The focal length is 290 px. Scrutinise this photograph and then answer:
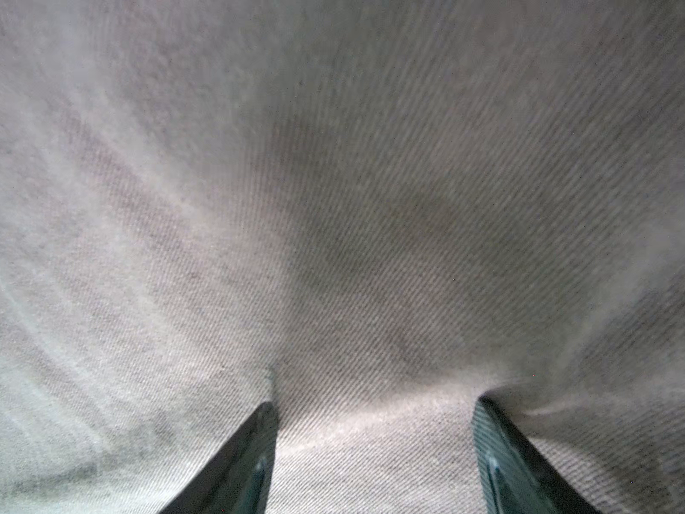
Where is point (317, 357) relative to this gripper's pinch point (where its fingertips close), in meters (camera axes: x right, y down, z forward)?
(-0.017, -0.017, 0.007)

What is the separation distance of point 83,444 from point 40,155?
11.2cm

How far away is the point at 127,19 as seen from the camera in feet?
0.264

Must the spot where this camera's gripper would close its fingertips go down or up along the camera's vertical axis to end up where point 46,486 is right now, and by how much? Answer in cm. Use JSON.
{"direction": "down", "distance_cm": 4.6}

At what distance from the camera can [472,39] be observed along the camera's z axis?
59 millimetres

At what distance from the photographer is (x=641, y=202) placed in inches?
2.31

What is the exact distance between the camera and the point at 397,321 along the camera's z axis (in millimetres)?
88

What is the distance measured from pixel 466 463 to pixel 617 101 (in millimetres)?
106

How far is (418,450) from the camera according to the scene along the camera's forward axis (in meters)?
0.102

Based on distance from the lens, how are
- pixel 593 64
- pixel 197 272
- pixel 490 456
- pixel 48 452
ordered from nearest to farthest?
1. pixel 593 64
2. pixel 490 456
3. pixel 197 272
4. pixel 48 452

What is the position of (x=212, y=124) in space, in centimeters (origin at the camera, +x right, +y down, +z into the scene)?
(-3.5, -3.4, 8.3)

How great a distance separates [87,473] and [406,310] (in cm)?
15.8

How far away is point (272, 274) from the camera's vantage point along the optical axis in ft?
0.316

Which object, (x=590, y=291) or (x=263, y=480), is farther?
(x=263, y=480)

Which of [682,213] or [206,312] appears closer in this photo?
[682,213]

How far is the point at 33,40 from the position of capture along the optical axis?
90 mm

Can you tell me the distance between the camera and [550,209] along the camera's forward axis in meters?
0.065

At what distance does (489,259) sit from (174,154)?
9.4 centimetres

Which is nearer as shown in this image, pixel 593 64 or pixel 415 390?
pixel 593 64

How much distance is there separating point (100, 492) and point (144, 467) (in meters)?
0.029

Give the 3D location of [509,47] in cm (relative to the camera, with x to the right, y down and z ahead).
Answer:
(3.6, -4.2, 5.8)

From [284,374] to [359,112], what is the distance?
0.085 m

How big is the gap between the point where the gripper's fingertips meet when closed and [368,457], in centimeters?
2.8

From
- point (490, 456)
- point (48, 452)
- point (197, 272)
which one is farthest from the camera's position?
point (48, 452)

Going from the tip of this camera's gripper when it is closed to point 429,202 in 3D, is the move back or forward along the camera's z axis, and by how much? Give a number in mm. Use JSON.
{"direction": "back", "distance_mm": 20}

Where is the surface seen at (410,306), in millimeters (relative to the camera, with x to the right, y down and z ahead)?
(21, 14, 85)

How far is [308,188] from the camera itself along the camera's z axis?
3.24 inches
